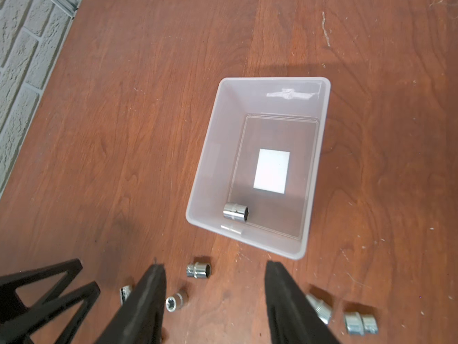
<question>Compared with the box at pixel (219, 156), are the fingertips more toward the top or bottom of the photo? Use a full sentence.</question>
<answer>The fingertips are nearer the bottom of the photo than the box at pixel (219, 156).</answer>
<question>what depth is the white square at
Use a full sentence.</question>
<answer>Along the camera's viewing axis, the white square is 273 millimeters out.</answer>
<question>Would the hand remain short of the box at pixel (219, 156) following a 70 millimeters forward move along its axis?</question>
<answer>yes</answer>
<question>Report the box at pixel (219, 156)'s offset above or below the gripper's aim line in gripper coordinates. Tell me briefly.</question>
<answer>Go 40 millimeters down.</answer>
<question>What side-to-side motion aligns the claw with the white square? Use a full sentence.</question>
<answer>The lateral move that lines the hand up with the white square is 62 millimeters to the right.</answer>
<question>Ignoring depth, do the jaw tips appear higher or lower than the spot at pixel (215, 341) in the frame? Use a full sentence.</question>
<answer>The jaw tips are higher in the frame.</answer>
